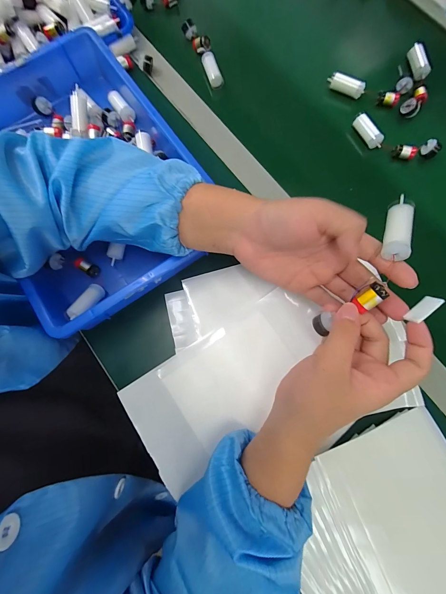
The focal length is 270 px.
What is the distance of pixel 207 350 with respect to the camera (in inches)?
13.09

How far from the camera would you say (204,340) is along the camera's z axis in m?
0.34

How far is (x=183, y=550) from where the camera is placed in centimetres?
24.8

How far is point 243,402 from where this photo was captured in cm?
30.9

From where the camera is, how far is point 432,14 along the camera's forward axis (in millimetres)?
487

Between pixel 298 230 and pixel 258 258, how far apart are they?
0.05m

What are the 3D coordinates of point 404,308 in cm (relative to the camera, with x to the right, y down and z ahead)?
(16.5, 1.0, 24.5)

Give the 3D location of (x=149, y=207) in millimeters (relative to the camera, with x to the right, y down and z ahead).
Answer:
(-69, -83, 252)

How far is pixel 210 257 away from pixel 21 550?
310mm

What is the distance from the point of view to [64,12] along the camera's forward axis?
0.41 m

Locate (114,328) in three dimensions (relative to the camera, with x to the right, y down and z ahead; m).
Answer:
(-0.138, 0.040, 0.345)

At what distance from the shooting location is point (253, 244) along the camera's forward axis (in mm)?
244

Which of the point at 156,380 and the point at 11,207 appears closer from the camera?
the point at 11,207

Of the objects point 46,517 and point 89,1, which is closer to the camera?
point 46,517

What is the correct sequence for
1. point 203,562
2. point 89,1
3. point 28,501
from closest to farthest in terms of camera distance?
point 28,501, point 203,562, point 89,1

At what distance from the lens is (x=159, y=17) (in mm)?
499

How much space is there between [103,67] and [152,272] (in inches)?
13.08

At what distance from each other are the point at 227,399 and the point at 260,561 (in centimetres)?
13.7

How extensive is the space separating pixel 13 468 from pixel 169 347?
175 mm

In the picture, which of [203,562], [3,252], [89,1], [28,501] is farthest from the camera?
[89,1]

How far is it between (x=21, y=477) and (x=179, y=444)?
14.9 centimetres

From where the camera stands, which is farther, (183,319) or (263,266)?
(183,319)

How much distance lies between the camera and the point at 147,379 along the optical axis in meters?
0.33
